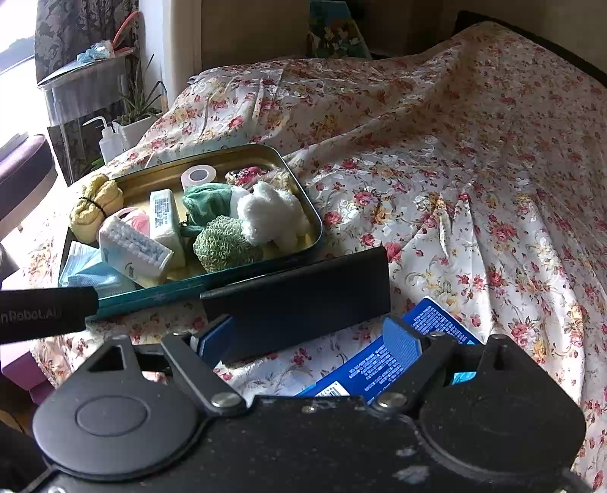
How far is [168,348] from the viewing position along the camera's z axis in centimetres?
7.5

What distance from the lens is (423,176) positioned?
16.10 inches

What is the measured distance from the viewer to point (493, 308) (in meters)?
0.262

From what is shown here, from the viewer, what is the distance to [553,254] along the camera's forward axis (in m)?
0.290

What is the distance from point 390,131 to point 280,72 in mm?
238

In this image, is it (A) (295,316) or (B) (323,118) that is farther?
(B) (323,118)

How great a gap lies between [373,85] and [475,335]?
497mm

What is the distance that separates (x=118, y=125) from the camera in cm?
56.0

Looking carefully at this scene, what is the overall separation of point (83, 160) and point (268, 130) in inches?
39.47

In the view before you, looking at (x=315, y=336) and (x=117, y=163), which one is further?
(x=117, y=163)

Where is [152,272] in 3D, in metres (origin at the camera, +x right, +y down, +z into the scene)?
(-0.146, 0.021, 0.231)

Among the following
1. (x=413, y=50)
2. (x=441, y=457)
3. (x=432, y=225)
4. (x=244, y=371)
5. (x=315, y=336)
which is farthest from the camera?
(x=413, y=50)

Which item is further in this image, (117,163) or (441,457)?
(117,163)

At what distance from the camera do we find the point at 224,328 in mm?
108

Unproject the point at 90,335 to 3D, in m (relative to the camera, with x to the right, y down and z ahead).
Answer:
(-0.222, 0.086, 0.210)

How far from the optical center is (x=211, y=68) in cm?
53.0

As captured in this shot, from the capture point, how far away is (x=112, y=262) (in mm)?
230

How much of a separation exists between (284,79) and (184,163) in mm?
244

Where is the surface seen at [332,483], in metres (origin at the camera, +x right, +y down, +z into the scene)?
(0.003, 0.039, 0.035)

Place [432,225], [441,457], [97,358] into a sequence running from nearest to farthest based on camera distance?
[441,457], [97,358], [432,225]

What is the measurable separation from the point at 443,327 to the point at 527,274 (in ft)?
0.652

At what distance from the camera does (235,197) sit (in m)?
0.288

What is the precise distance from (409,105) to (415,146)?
10.4 cm
